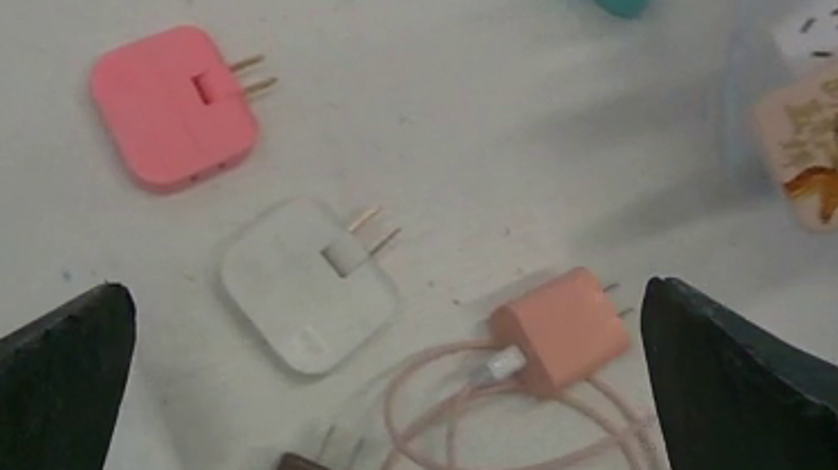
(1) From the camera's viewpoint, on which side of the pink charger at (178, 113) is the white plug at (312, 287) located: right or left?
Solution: right
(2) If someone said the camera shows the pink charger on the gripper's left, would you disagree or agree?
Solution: agree
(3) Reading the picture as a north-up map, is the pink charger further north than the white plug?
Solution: yes
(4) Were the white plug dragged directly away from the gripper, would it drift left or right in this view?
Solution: left
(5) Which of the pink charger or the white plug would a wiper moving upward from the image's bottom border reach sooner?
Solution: the white plug
